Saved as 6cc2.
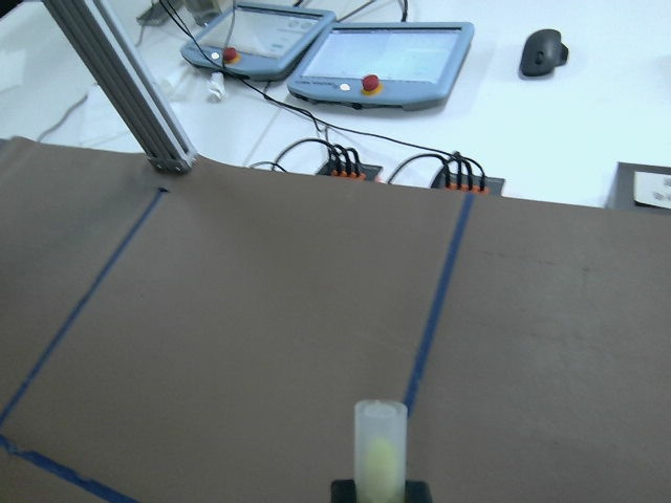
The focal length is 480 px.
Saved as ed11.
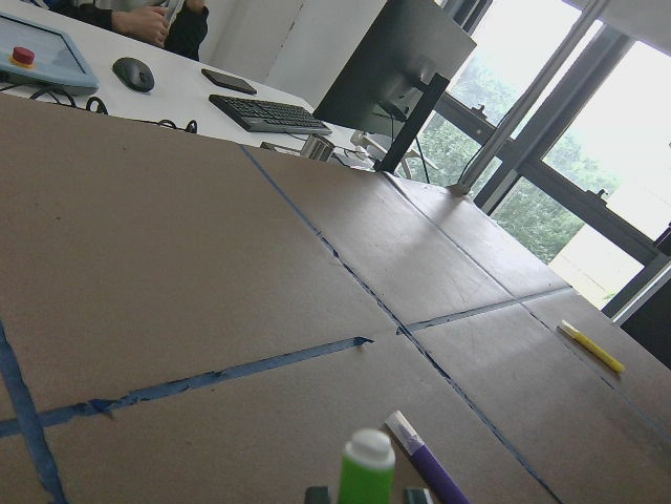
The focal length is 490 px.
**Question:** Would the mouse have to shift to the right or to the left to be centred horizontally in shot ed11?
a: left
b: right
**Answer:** b

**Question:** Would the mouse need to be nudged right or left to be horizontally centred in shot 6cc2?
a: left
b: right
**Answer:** a

